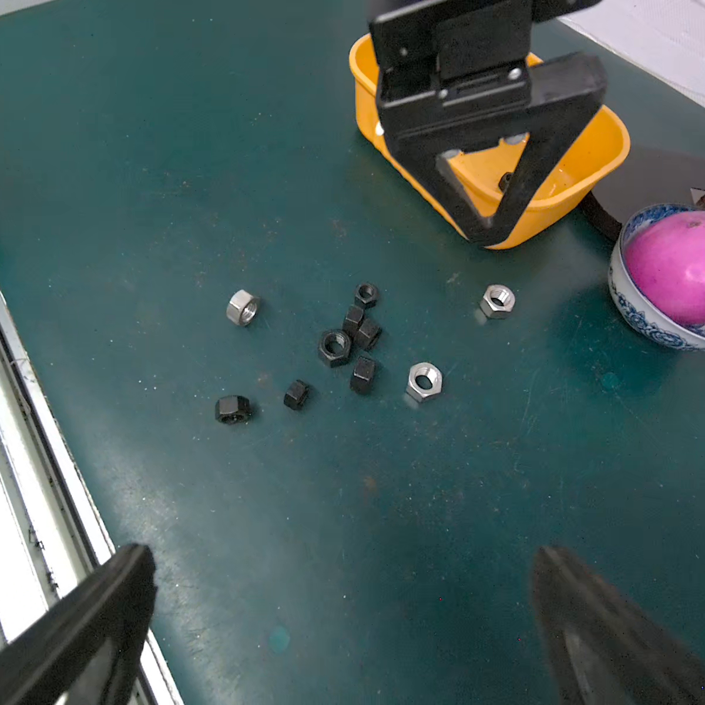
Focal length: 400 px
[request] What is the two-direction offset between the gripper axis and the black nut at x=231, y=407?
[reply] Aligning the claw with the black nut at x=231, y=407 in the end effector's frame takes 2.8 inches to the left and 2.6 inches down.
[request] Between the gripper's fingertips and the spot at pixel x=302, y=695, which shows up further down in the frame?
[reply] The spot at pixel x=302, y=695 is further down in the frame.
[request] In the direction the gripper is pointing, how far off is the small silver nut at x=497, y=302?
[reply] 10.0 inches in the pointing direction.
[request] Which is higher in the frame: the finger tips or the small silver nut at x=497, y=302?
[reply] In the frame, the small silver nut at x=497, y=302 appears higher than the finger tips.
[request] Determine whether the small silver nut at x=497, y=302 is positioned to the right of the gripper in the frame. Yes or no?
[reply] yes
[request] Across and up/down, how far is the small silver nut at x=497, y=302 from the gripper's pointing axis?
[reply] It's 5.4 inches to the right and 1.2 inches down in the gripper's frame.
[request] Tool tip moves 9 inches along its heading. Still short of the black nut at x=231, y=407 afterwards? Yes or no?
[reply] no
